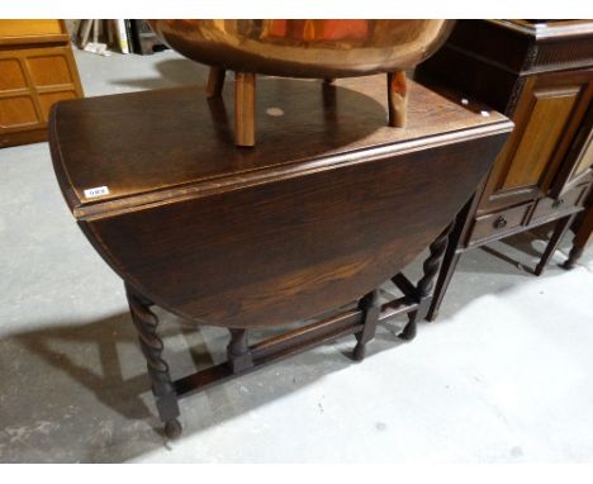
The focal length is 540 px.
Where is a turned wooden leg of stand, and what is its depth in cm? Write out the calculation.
Pixel: (155, 363)
Opposite edges: (131, 288), (176, 436)
Size in pixels = √((176 − 131)² + (436 − 288)²) = 155 px
Real size ≈ 38.9 cm
Depth = focal length × real size ÷ size in pixels = 540 × 38.9 ÷ 155 = 135.5 cm
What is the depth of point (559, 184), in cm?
171.9
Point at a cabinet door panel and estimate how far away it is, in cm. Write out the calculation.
Pixel: (540, 136)
Opposite edges: (513, 188), (568, 89)
Size in pixels = √((568 − 513)² + (188 − 89)²) = 113 px
Real size ≈ 32.8 cm
Depth = focal length × real size ÷ size in pixels = 540 × 32.8 ÷ 113 = 156.7 cm
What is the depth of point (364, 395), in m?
1.694
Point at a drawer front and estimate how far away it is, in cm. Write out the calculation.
Pixel: (498, 223)
Opposite edges: (469, 237), (531, 205)
Size in pixels = √((531 − 469)² + (237 − 205)²) = 70 px
Real size ≈ 22.6 cm
Depth = focal length × real size ÷ size in pixels = 540 × 22.6 ÷ 70 = 174.3 cm
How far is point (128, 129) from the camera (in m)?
1.184
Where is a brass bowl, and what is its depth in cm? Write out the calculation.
Pixel: (304, 55)
Opposite edges: (165, 42), (436, 50)
Size in pixels = √((436 − 165)² + (50 − 42)²) = 271 px
Real size ≈ 49.3 cm
Depth = focal length × real size ÷ size in pixels = 540 × 49.3 ÷ 271 = 98.2 cm
